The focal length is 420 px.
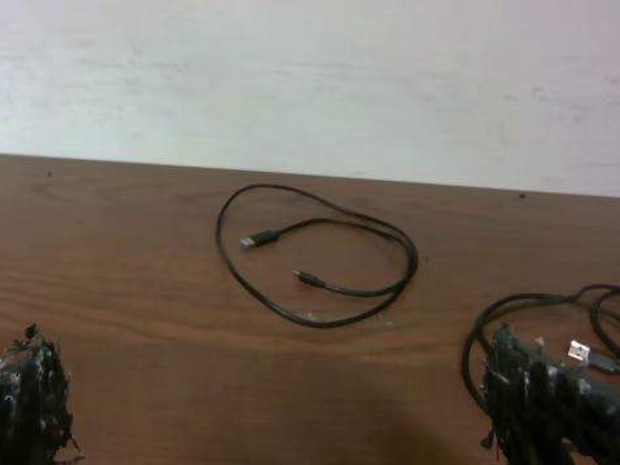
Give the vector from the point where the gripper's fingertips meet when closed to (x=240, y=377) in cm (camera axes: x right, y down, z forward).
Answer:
(-4.0, 7.0, 20.4)

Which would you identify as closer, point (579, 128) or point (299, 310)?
point (299, 310)

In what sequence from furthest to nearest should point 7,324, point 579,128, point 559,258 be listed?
point 579,128, point 559,258, point 7,324

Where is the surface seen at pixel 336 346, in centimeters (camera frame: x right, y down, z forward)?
(2.0, 9.1, 33.6)

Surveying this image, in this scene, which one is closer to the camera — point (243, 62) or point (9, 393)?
point (9, 393)

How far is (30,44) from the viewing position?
51.3 cm

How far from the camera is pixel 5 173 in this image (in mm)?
534

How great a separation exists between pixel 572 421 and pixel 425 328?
0.305 meters

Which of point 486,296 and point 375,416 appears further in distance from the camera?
point 486,296

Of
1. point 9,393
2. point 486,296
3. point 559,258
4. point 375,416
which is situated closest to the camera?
point 9,393

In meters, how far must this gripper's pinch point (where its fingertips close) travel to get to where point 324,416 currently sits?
0.207

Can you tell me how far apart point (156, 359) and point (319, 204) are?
0.303m

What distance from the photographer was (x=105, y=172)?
1.849 feet

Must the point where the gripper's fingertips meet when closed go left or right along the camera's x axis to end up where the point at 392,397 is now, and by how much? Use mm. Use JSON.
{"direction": "right", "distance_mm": 67}

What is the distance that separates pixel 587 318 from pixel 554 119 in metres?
0.318

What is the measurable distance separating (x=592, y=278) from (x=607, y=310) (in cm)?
5.4

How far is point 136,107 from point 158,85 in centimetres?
4.6

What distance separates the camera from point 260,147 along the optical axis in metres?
0.601

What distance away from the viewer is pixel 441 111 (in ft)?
1.934

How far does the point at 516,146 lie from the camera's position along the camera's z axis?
62.0 centimetres

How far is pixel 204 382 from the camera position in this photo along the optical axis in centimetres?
29.2

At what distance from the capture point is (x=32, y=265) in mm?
378

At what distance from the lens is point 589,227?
0.564m

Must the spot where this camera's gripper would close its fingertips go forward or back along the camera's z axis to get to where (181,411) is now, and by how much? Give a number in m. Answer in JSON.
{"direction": "forward", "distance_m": 0.176}

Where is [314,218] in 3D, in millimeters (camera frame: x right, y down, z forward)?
(4, -16, 507)

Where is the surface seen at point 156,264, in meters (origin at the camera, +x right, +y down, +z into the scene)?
(-0.152, 0.031, 0.402)

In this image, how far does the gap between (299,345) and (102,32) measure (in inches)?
18.43
